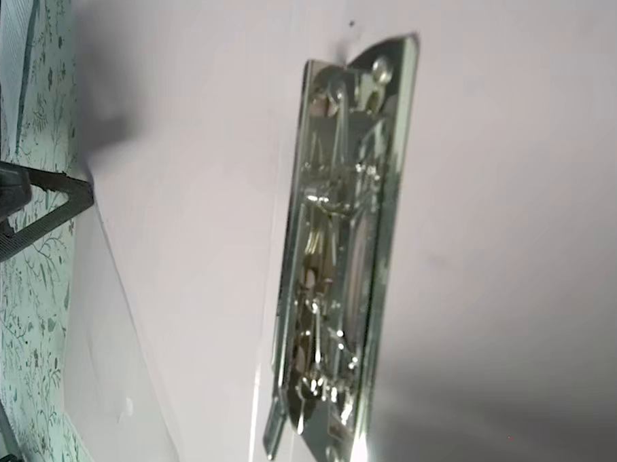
[request] Which has more distance from the camera: the surface at (238, 368) or the surface at (97, 171)?
[reply] surface at (97, 171)
[request] Which is the more distant of the surface at (348, 277) and the surface at (448, 23)?
[reply] surface at (348, 277)
[request] Would you say the surface at (217, 387) or the surface at (595, 136) is farther from the camera?
[reply] surface at (217, 387)
[request] From where this photo was taken, how far away is the surface at (22, 74) (cm)? Roughly is fine.
[reply] 47
[request] dist the surface at (448, 23) to the surface at (238, 368) (cm)? Roughly is fine.
[reply] 11
